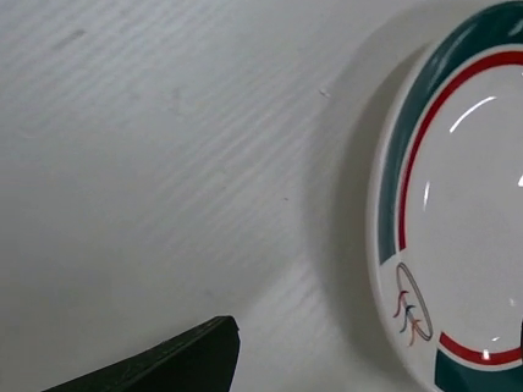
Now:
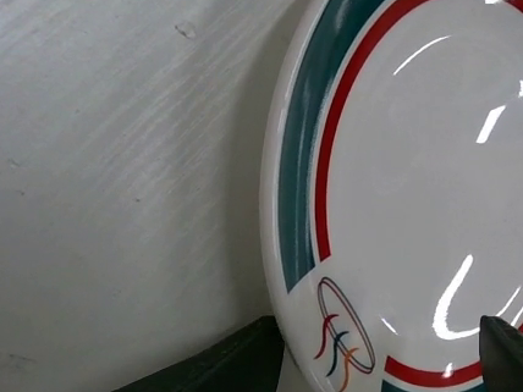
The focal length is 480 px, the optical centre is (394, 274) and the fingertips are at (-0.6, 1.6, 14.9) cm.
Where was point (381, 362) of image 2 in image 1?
[437, 334]
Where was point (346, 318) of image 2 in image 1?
[413, 296]
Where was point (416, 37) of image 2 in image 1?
[472, 97]
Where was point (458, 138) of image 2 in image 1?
[503, 172]
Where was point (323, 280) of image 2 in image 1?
[400, 264]
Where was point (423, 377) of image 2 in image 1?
[467, 353]
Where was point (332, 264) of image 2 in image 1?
[406, 254]
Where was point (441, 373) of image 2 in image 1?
[481, 353]
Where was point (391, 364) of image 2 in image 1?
[444, 338]
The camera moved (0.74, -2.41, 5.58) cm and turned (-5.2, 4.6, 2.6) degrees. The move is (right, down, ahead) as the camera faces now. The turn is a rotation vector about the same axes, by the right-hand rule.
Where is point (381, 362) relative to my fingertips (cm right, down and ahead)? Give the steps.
In image 1: (437, 334)
Lens distortion: small
Corrected for the turn = (437, 334) rotated by (5.2, -4.6, -2.6) degrees = (400, 289)
Shift in y = 289 - 362 = -73 px
Pixels from centre = 289 - 274 = 15 px
Depth = (focal length * move down - pixels from centre * move ahead) / shift = (480 * (-2.41) - 15 * 5.58) / (-73) = (-1156.8 - 83.7) / (-73) = -1240.5 / (-73) = 17.0 cm
Right of the camera = (x - centre x) * depth / focal length = (381 - 394) * 17.0 / 480 = -0.5 cm
Down from the camera = (y - centre y) * depth / focal length = (362 - 274) * 17.0 / 480 = 3.1 cm
Offset = (right, down, depth) - fingertips = (-0.5, 3.1, 17.0) - (-0.6, 1.6, 14.9) = (0.1, 1.5, 2.1) cm
Between the fingers? no
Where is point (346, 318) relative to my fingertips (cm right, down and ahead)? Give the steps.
In image 1: (413, 296)
Lens distortion: small
Corrected for the turn = (413, 296) rotated by (5.2, -4.6, -2.6) degrees = (374, 252)
Shift in y = 252 - 318 = -66 px
Pixels from centre = 252 - 274 = -22 px
Depth = (focal length * move down - pixels from centre * move ahead) / shift = (480 * (-2.41) - (-22) * 5.58) / (-66) = (-1156.8 - (-122.76)) / (-66) = -1034.04 / (-66) = 15.7 cm
Right of the camera = (x - centre x) * depth / focal length = (346 - 394) * 15.7 / 480 = -1.6 cm
Down from the camera = (y - centre y) * depth / focal length = (318 - 274) * 15.7 / 480 = 1.4 cm
Offset = (right, down, depth) - fingertips = (-1.6, 1.4, 15.7) - (-0.6, 1.6, 14.9) = (-1.0, -0.2, 0.8) cm
Between the fingers? maybe
